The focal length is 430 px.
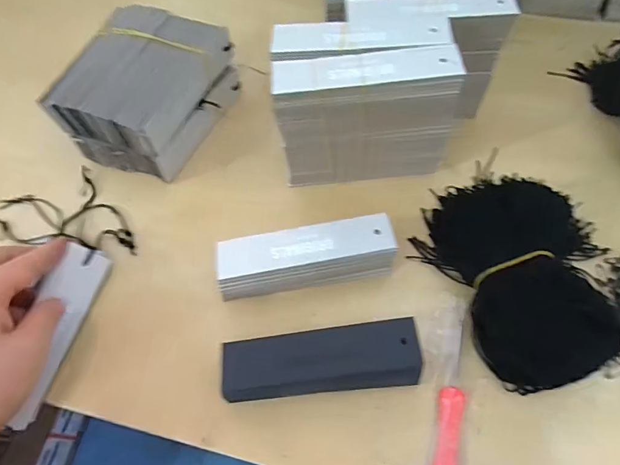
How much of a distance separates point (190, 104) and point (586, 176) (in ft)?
1.12

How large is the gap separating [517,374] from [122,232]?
1.050ft

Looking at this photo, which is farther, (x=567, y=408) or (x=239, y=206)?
(x=239, y=206)

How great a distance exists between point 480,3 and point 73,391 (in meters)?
0.41

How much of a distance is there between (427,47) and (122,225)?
0.909 feet

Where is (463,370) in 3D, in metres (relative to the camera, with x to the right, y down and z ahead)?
(0.102, 0.092, 0.275)

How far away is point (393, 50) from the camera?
300mm

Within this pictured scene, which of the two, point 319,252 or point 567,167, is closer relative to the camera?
point 319,252

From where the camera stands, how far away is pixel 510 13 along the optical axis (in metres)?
0.32

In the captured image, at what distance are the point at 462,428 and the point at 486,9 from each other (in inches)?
11.72

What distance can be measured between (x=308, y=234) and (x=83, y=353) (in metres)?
0.18

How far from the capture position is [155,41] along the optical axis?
1.244 ft

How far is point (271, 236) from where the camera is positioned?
1.037 feet

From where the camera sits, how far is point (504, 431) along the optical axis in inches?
10.09

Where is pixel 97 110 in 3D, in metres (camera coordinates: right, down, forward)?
(-0.161, -0.092, 0.340)

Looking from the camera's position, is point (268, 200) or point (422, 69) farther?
point (268, 200)

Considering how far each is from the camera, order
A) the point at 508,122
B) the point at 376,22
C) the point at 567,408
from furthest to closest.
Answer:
the point at 508,122 → the point at 376,22 → the point at 567,408

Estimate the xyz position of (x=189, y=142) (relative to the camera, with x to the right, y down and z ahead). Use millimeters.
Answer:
(-108, -81, 396)

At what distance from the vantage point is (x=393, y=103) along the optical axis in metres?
0.30

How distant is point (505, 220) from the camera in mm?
307

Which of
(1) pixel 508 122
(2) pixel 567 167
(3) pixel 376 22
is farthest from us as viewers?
(1) pixel 508 122

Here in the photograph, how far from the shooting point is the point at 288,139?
32.4cm

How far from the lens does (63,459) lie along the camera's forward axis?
0.92m
